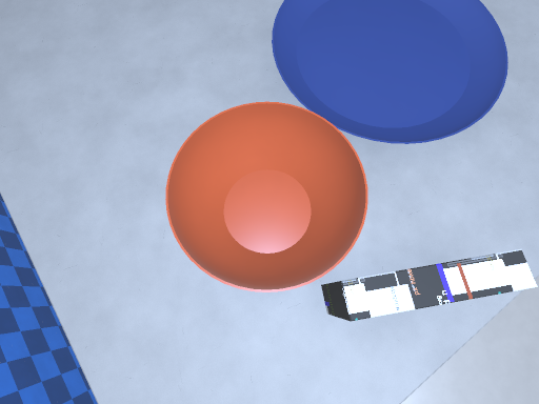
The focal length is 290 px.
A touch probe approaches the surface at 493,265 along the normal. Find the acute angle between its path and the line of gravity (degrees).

0 degrees

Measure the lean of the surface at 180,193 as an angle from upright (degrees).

20 degrees

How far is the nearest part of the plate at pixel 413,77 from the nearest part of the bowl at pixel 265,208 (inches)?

1.5 inches

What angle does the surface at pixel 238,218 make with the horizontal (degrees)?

0 degrees

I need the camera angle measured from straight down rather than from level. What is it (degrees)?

18 degrees

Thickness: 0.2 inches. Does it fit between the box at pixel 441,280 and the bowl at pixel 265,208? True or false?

True

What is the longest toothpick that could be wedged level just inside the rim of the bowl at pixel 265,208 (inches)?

6.4 inches

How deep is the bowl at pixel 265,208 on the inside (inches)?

2.6 inches

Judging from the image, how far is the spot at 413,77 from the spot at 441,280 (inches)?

10.2 inches

